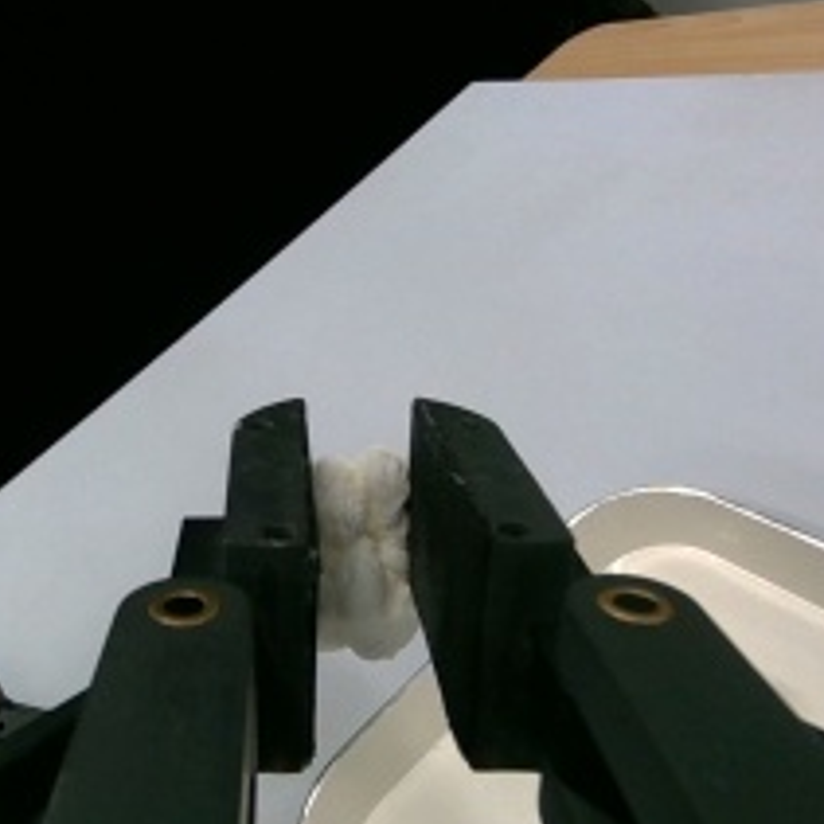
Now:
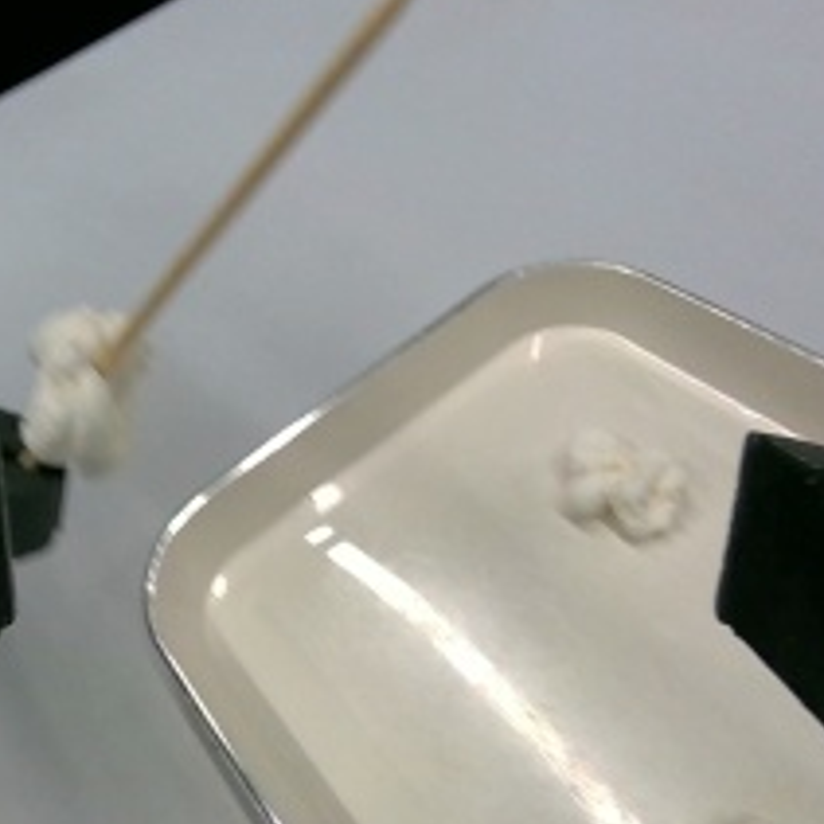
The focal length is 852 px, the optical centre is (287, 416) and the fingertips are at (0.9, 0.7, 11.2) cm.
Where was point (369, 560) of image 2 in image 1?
[491, 810]
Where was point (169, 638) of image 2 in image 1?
out of view
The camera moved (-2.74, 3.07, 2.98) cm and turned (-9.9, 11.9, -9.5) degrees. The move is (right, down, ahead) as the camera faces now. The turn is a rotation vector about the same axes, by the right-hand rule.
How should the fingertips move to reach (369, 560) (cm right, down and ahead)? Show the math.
Same point in image 1: (491, 810)
Lens distortion: small
Without the rotation = (491, 810) rotated by (9.9, -11.9, 9.5) degrees = (254, 649)
Shift in x = 254 - 369 = -115 px
Pixels from centre = 254 - 287 = -33 px
Depth = (focal length * move right - pixels from centre * move ahead) / shift = (852 * (-2.74) - (-33) * 2.98) / (-115) = (-2334.48 - (-98.34)) / (-115) = -2236.14 / (-115) = 19.4 cm
Right of the camera = (x - centre x) * depth / focal length = (369 - 287) * 19.4 / 852 = 1.9 cm
Down from the camera = (y - centre y) * depth / focal length = (560 - 416) * 19.4 / 852 = 3.3 cm
Offset = (right, down, depth) - fingertips = (1.9, 3.3, 19.4) - (0.9, 0.7, 11.2) = (1.0, 2.6, 8.2) cm
Would the fingertips close on that exact spot? no
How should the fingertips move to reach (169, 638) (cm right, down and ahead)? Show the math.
Same point in image 1: out of view, so can't triangulate
Depth ~ 19.0 cm
Right of the camera = (x - centre x) * depth / focal length = (169 - 287) * 19.0 / 852 = -2.6 cm
Down from the camera = (y - centre y) * depth / focal length = (638 - 416) * 19.0 / 852 = 5.0 cm
Offset = (right, down, depth) - fingertips = (-2.6, 5.0, 19.0) - (0.9, 0.7, 11.2) = (-3.5, 4.3, 7.8) cm
Would the fingertips close on that exact spot? no
